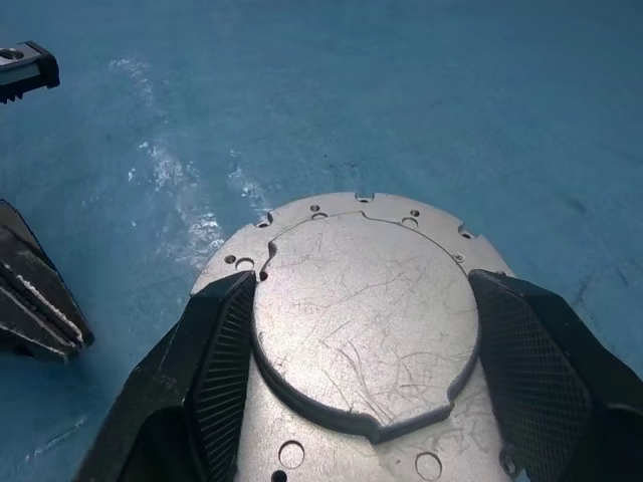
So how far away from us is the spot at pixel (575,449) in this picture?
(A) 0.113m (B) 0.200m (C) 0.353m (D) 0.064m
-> D
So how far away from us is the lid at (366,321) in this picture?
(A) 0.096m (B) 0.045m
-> A
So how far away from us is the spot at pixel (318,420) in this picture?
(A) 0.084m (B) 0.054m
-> A
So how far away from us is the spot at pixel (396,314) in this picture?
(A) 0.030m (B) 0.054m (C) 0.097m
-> C
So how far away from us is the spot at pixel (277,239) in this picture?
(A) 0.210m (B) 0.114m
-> B
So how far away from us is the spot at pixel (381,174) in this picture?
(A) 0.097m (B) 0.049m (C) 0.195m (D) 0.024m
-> C
